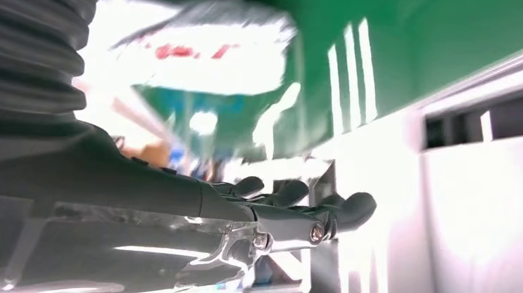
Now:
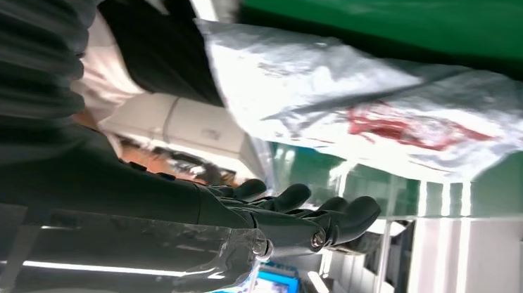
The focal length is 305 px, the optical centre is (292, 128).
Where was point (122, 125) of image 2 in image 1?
out of view
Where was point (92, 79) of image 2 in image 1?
out of view
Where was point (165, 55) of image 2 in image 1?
out of view
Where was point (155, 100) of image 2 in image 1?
out of view
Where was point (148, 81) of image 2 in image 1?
out of view
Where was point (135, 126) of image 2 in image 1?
out of view
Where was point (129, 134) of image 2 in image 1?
out of view
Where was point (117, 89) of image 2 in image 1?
out of view
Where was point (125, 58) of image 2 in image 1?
out of view
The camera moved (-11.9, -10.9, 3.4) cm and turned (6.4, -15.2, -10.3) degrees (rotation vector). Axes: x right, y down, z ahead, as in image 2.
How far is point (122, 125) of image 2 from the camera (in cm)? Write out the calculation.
In image 1: out of view, so can't triangulate
Estimated depth ≈ 109.4 cm
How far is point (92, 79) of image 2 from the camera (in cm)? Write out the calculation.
In image 1: out of view, so can't triangulate
Estimated depth ≈ 76.4 cm
